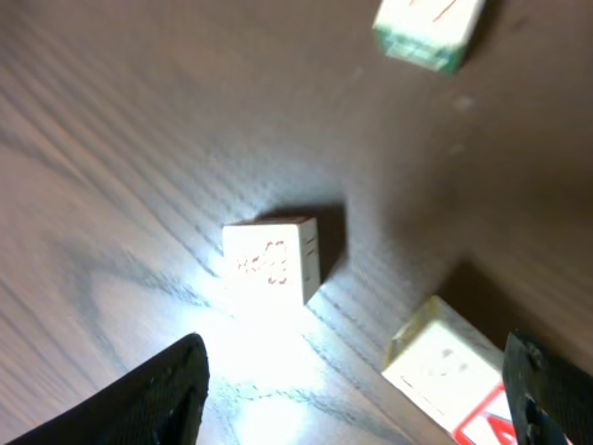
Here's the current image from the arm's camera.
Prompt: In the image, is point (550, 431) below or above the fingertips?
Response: below

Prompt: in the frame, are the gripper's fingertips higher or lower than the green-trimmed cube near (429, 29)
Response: lower

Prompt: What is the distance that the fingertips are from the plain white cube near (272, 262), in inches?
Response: 2.4 in

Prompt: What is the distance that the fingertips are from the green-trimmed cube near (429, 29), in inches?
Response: 4.2 in

